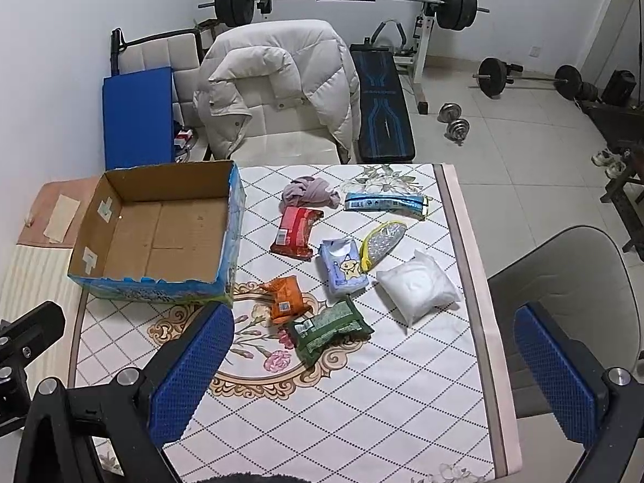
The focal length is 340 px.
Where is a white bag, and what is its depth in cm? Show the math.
Location: (417, 283)
Edge pixels: (391, 298), (444, 271)
Size in pixels = √((444 - 391)² + (298 - 271)²) = 59 px
True size ≈ 10.1 cm
Distance = focal length × true size / size in pixels = 340 × 10.1 / 59 = 58.2 cm
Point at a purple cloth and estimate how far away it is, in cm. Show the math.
Location: (305, 190)
Edge pixels: (282, 193), (336, 191)
Size in pixels = √((336 - 282)² + (193 - 191)²) = 54 px
True size ≈ 10.7 cm
Distance = focal length × true size / size in pixels = 340 × 10.7 / 54 = 67.4 cm
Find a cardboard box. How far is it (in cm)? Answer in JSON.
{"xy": [159, 229], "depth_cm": 60.2}
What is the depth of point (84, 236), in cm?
47.6
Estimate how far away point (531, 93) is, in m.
2.353
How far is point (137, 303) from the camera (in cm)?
51.1
